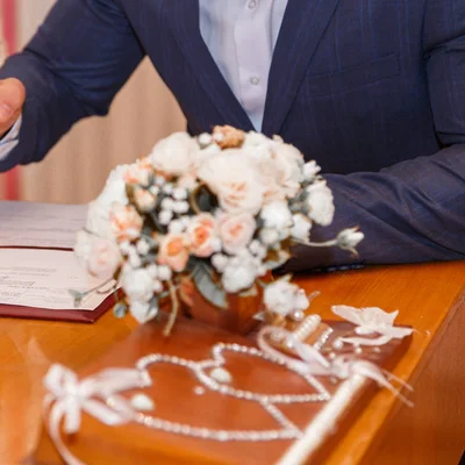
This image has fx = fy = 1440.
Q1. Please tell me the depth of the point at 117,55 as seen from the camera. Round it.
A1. 1.9 metres.

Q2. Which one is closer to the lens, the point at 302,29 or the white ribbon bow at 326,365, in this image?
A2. The white ribbon bow at 326,365.

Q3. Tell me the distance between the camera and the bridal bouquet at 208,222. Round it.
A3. 1.1 metres.

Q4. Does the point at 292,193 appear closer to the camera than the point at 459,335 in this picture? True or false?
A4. True.

